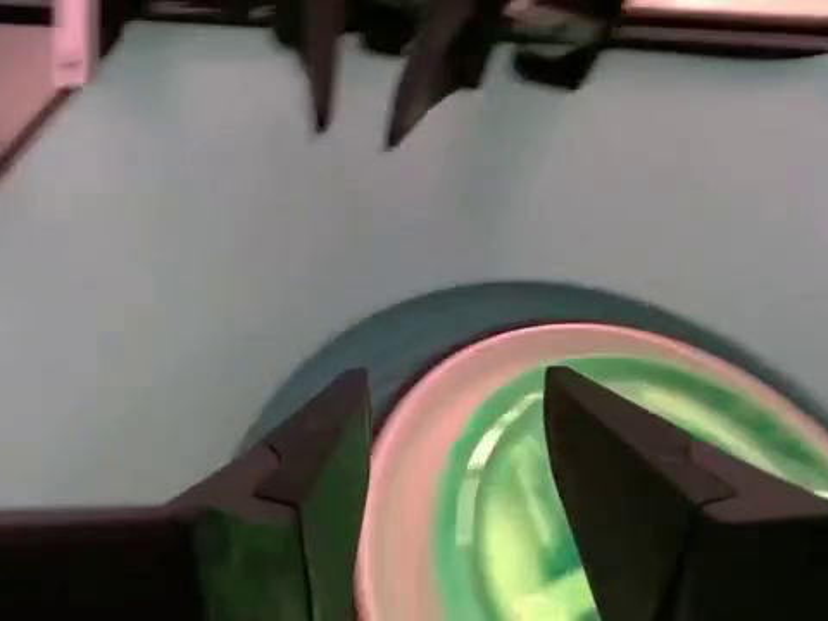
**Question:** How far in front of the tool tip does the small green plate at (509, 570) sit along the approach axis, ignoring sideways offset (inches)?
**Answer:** The remaining forward travel before the fingers are even with the small green plate at (509, 570) is 1.9 inches.

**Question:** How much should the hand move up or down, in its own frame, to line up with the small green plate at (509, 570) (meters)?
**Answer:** The up/down offset of the small green plate at (509, 570) from the tool axis, in the tool frame, is 0.089 meters down.

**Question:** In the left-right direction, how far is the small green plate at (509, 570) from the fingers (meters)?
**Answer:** The TCP must translate sideways to align with the small green plate at (509, 570), by 0.026 meters to the right.

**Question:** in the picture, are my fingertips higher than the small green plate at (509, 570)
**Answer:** Yes.

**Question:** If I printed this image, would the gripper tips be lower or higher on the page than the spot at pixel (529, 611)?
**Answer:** The gripper tips are higher in the image.

